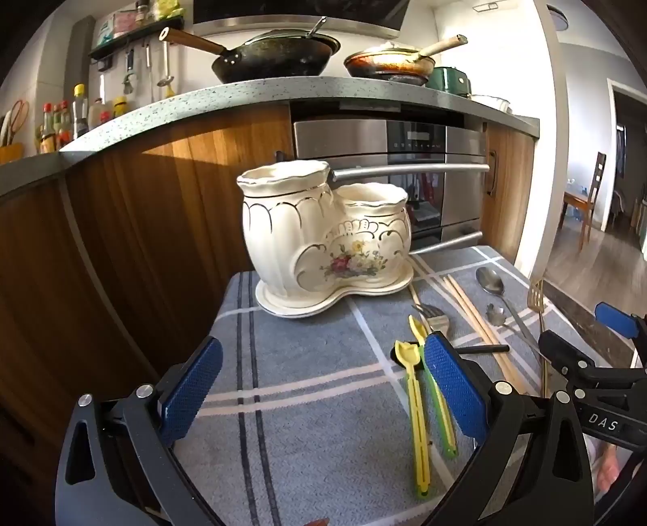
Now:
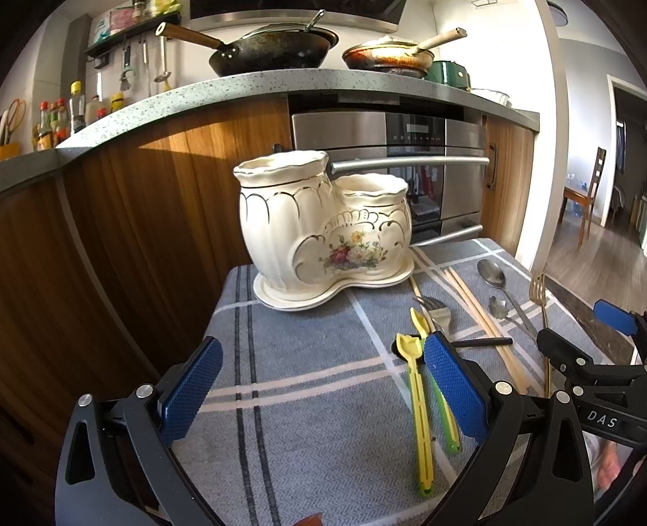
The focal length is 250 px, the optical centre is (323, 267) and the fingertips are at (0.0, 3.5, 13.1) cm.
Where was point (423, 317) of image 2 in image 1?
[421, 325]
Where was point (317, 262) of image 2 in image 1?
[318, 271]
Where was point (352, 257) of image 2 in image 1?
[352, 265]
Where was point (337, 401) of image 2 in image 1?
[336, 406]
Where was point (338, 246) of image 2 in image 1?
[339, 255]
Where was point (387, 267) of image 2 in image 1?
[387, 275]
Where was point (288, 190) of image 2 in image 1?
[291, 201]
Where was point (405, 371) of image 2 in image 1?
[403, 378]
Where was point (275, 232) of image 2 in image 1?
[277, 241]
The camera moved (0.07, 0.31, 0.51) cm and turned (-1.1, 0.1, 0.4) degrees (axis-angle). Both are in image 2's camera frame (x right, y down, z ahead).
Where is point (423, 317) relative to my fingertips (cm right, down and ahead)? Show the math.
Match in image 1: (421, 325)
Lens distortion: small
Corrected for the turn = (421, 325) rotated by (1.1, -0.1, -0.4) degrees = (420, 319)
Disparity in x = 420 - 423 = -3 px, too small to triangulate
Estimated depth ≈ 21.5 cm
Right of the camera ≈ 9.2 cm
Down from the camera ≈ 4.7 cm
From the fingertips = (right, down, depth) - fingertips = (9.2, 4.7, 21.5) - (0.0, 3.5, 13.1) = (9.2, 1.2, 8.4) cm
If I closed now, would that point be between the fingertips? no
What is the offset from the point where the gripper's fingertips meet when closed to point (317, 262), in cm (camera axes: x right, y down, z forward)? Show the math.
Match in image 1: (318, 271)
Lens distortion: small
Corrected for the turn = (318, 271) rotated by (1.1, -0.1, -0.4) degrees = (318, 266)
Disparity in y = 266 - 262 = 4 px, too small to triangulate
Estimated depth ≈ 22.1 cm
Right of the camera = (x - centre x) × depth / focal length = (317 - 323) × 22.1 / 250 = -0.5 cm
Down from the camera = (y - centre y) × depth / focal length = (262 - 267) × 22.1 / 250 = -0.4 cm
From the fingertips = (right, down, depth) - fingertips = (-0.5, -0.4, 22.1) - (0.0, 3.5, 13.1) = (-0.5, -3.9, 9.0) cm
If I closed now, would that point be between the fingertips? no
